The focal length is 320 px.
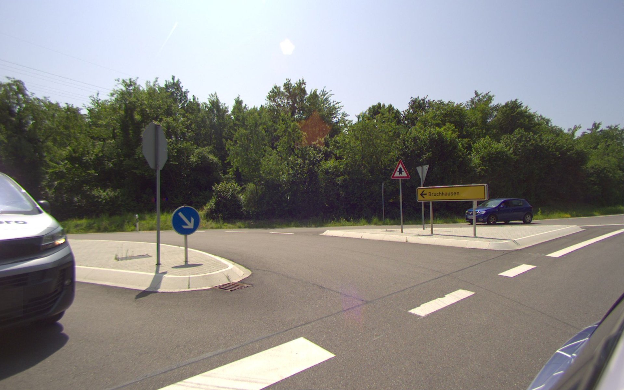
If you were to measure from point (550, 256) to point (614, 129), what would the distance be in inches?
2329

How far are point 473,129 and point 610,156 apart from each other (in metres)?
17.9

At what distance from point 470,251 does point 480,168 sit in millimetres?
21337

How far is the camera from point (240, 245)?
10455mm

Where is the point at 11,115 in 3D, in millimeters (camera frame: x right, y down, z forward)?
(-23346, -5780, 25455)

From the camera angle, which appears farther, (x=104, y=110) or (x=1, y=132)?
(x=104, y=110)

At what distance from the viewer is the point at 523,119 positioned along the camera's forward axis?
41.9m

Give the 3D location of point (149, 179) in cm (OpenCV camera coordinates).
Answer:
(-1580, -114, 3213)

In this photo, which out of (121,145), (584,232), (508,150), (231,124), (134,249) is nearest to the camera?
(134,249)

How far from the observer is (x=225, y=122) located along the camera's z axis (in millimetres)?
35282

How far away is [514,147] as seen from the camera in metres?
29.0

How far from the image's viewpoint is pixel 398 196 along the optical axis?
26816 millimetres

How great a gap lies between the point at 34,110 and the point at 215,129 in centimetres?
1445

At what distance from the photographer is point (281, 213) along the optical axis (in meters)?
24.8

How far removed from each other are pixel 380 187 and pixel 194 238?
1566cm

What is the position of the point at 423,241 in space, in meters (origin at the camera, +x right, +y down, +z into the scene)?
(3.78, 1.60, 10.55)

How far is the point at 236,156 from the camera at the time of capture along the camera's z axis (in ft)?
77.8

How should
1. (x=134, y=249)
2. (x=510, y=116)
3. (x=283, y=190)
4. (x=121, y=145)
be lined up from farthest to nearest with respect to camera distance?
(x=510, y=116), (x=121, y=145), (x=283, y=190), (x=134, y=249)

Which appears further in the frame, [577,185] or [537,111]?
[537,111]

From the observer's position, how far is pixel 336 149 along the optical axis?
3037cm

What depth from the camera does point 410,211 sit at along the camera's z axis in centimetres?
2545

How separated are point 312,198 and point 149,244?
15.6m

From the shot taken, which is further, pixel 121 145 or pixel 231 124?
pixel 231 124
